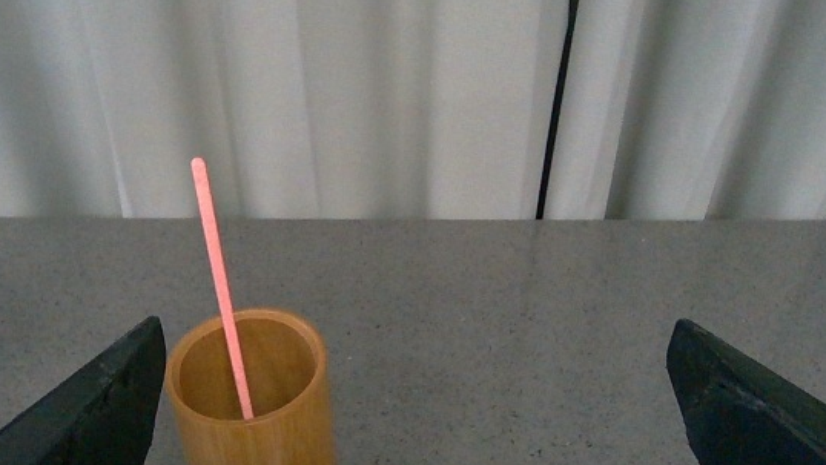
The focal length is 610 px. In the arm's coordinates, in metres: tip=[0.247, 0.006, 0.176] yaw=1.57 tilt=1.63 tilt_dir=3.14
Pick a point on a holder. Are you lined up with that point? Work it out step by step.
Holder: pixel (255, 458)
Spot straight below the gripper: below the picture
Error right in the picture ~ -0.058 m
Error up in the picture ~ 0.115 m
Picture right, in the arm's axes = (cos(yaw), sin(yaw)) = (cos(1.57), sin(1.57)) = (0.001, 1.000)
Picture up, in the arm's axes = (-sin(yaw), cos(yaw)) = (-1.000, 0.001)
Move = error right * picture right + error up * picture up = -0.058 * (0.001, 1.000) + 0.115 * (-1.000, 0.001) = (-0.115, -0.058) m
New position = tip + move = (0.247, 0.006) + (-0.115, -0.058) = (0.132, -0.052) m
Length of the move = sqrt((-0.115)**2 + (-0.058)**2) = 0.129 m
Lined up (within 0.02 m)? 0.129 >= 0.02, so no
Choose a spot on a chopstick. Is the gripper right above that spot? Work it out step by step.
Chopstick: pixel (218, 267)
Spot straight below the gripper: below the picture
Error right in the picture ~ -0.081 m
Error up in the picture ~ 0.185 m
Picture right, in the arm's axes = (cos(yaw), sin(yaw)) = (cos(1.57), sin(1.57)) = (0.001, 1.000)
Picture up, in the arm's axes = (-sin(yaw), cos(yaw)) = (-1.000, 0.001)
Move = error right * picture right + error up * picture up = -0.081 * (0.001, 1.000) + 0.185 * (-1.000, 0.001) = (-0.185, -0.081) m
New position = tip + move = (0.247, 0.006) + (-0.185, -0.081) = (0.062, -0.075) m
Length of the move = sqrt((-0.185)**2 + (-0.081)**2) = 0.202 m
Lined up (within 0.02 m)? 0.202 >= 0.02, so no
